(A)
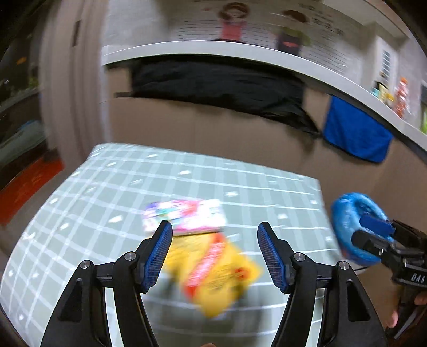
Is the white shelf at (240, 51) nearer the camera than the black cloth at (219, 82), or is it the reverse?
Of the white shelf at (240, 51) and the black cloth at (219, 82), nearest the camera position is the white shelf.
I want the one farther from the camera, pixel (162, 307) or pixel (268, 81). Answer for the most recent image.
Comparing pixel (268, 81) and pixel (162, 307), the more distant object is pixel (268, 81).
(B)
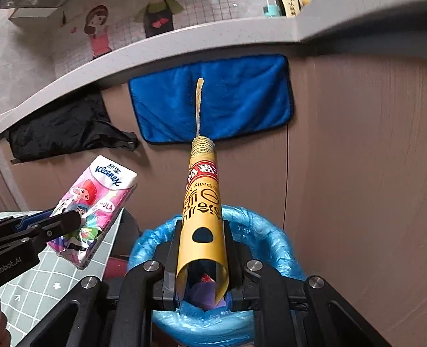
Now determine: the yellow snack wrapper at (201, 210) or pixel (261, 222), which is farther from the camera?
Between the yellow snack wrapper at (201, 210) and pixel (261, 222), the more distant from the lens is pixel (261, 222).
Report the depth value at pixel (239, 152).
The picture puts pixel (239, 152) at a depth of 466 mm.
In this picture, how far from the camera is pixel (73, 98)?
From where the picture was taken, pixel (73, 98) is about 458 mm away.
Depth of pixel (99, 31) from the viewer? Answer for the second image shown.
As far as I can tell, pixel (99, 31) is 830 mm from the camera.
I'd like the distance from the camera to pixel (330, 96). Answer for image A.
The camera depth at pixel (330, 96) is 389 mm.
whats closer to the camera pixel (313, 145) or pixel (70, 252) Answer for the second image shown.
Comparing pixel (313, 145) with pixel (70, 252), the nearer to the camera is pixel (70, 252).
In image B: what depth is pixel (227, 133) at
Pixel (227, 133) is at a depth of 436 mm.
